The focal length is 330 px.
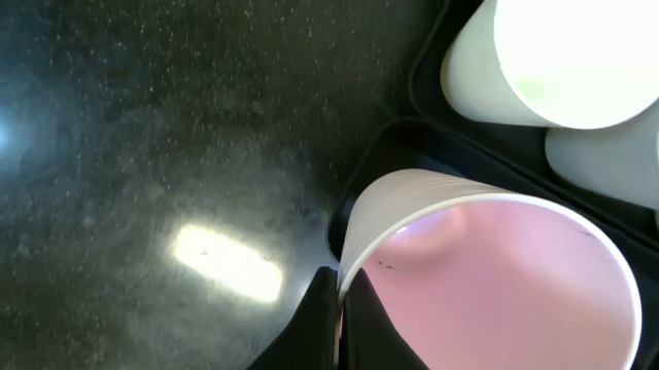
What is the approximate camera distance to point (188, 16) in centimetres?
20.8

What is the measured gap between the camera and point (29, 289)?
20.7cm

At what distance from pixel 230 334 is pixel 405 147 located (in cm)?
16.8

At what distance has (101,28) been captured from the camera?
0.206m

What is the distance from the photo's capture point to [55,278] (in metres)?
0.208

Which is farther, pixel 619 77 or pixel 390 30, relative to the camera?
pixel 390 30

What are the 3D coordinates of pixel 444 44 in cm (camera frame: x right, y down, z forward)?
(7.8, -9.1, 21.3)

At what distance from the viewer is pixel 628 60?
0.138 metres

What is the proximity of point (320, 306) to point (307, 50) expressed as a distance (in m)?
0.180

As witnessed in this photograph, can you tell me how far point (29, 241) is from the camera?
0.207 m

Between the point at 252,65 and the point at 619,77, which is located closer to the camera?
the point at 619,77

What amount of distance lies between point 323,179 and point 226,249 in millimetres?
78

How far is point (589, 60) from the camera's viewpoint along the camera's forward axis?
14.4 cm

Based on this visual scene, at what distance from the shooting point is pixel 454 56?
0.184 meters

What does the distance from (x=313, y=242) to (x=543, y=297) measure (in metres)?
0.132

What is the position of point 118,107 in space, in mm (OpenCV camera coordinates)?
(-128, -49, 208)

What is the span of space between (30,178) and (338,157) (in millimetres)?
193

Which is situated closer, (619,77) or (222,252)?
(619,77)

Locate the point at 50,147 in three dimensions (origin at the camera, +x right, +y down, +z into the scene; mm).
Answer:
(-169, -24, 206)

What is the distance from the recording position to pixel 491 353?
119 mm

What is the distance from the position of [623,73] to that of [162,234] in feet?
0.824
